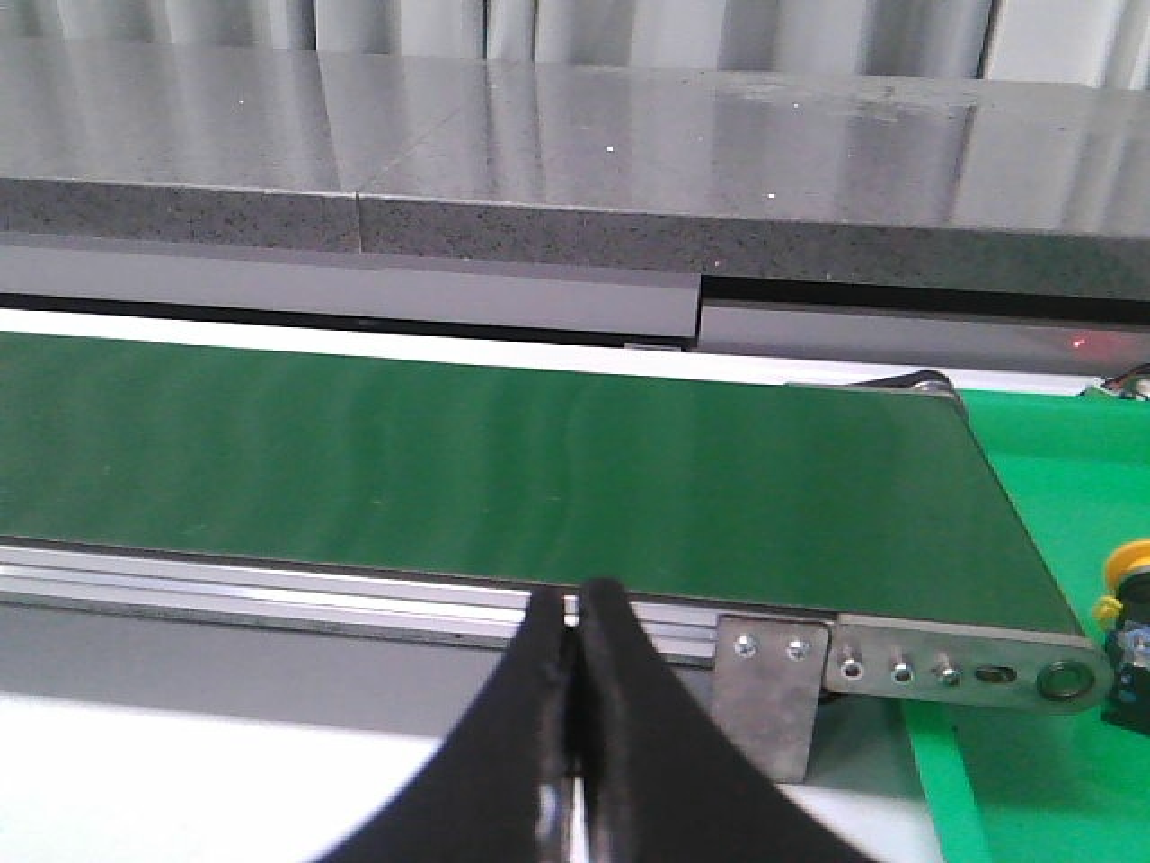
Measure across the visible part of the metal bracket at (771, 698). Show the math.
Physical size ≈ 3.3 cm
Endpoints: (711, 692), (817, 704)
Size in pixels = √((817 - 711)² + (704 - 692)²) = 107 px
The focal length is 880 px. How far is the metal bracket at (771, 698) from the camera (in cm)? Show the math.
Distance from the camera = focal length · physical size / size in pixels = 880 · 3.3 / 107 = 27.1 cm
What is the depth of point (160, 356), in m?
0.411
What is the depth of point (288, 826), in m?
0.284
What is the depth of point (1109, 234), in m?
0.527
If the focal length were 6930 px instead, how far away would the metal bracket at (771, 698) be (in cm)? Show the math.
Distance from the camera = focal length · physical size / size in pixels = 6930 · 3.3 / 107 = 213.7 cm
